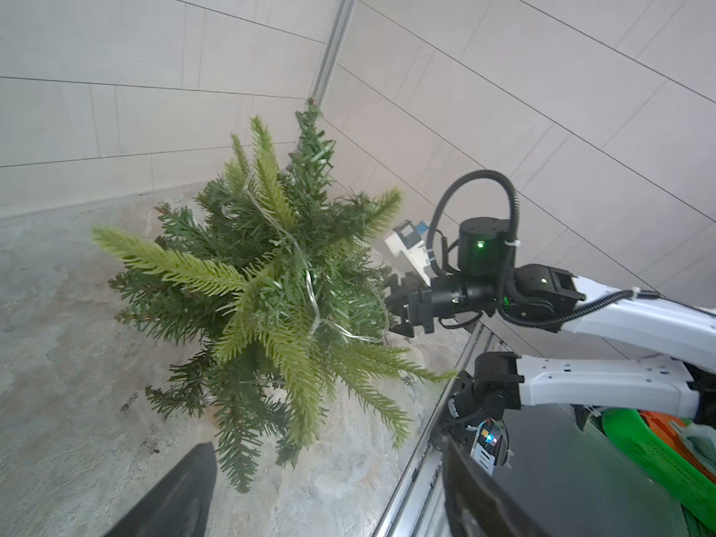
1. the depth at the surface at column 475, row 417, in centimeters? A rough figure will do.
55 centimeters
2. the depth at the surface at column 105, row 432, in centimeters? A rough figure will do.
32 centimeters
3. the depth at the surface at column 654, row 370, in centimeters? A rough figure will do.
46 centimeters
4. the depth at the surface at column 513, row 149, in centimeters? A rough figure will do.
70 centimeters
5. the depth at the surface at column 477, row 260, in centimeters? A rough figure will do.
44 centimeters
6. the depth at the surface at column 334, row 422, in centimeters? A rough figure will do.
47 centimeters
